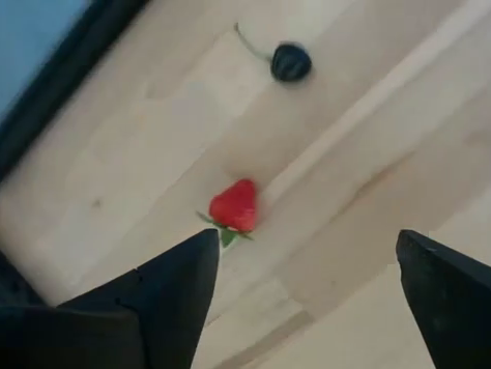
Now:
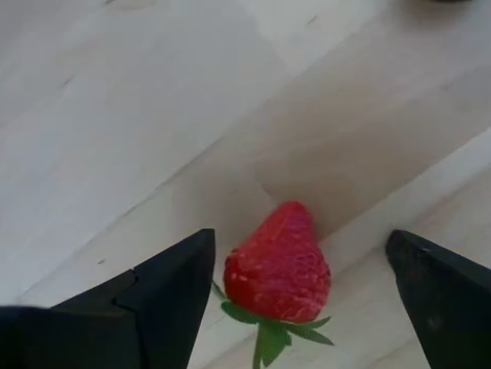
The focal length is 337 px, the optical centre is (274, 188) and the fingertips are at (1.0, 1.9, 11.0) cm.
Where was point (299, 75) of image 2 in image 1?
[236, 117]
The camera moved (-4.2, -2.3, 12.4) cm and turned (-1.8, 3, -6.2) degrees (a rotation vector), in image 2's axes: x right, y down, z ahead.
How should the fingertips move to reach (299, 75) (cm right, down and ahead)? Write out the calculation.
In image 1: (236, 117)
Lens distortion: small
With the camera's turn undone = (236, 117) rotated by (1.8, -3, 6.2) degrees = (226, 101)
Parallax in x = 226 - 299 = -73 px
Pixels from centre = 226 - 274 = -48 px
Depth = (focal length * move right - pixels from centre * move ahead) / parallax = (337 * (-4.2) - (-48) * 12.4) / (-73) = (-1415.4 - (-595.2)) / (-73) = -820.2 / (-73) = 11.2 cm
Right of the camera = (x - centre x) * depth / focal length = (299 - 274) * 11.2 / 337 = 0.8 cm
Down from the camera = (y - centre y) * depth / focal length = (75 - 188) * 11.2 / 337 = -3.8 cm
From the fingertips = (right, down, depth) - fingertips = (0.8, -3.8, 11.2) - (1.0, 1.9, 11.0) = (-0.2, -5.7, 0.2) cm
Between the fingers? no
